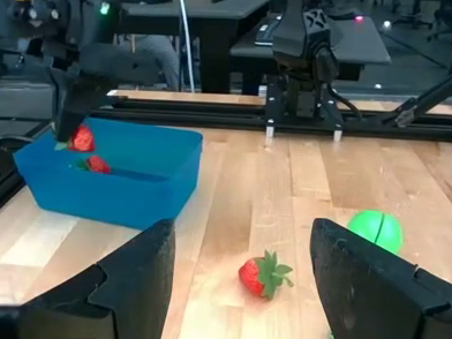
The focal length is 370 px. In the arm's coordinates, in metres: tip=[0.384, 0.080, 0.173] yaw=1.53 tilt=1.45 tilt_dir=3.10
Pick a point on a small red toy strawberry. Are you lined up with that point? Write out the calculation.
Small red toy strawberry: pixel (83, 137)
Going straight down, the gripper lands: below the image
Gap right in the image ~ -0.156 m
Gap up in the image ~ 0.299 m
Image right, in the arm's axes = (cos(yaw), sin(yaw)) = (cos(1.53), sin(1.53)) = (0.041, 0.999)
Image up, in the arm's axes = (-sin(yaw), cos(yaw)) = (-0.999, 0.041)
Move = gap right * image right + gap up * image up = -0.156 * (0.041, 0.999) + 0.299 * (-0.999, 0.041) = (-0.305, -0.144) m
New position = tip + move = (0.384, 0.080) + (-0.305, -0.144) = (0.079, -0.064) m
Distance to move = sqrt((-0.305)**2 + (-0.144)**2) = 0.337 m
Lined up (within 0.02 m)? 0.337 >= 0.02, so no
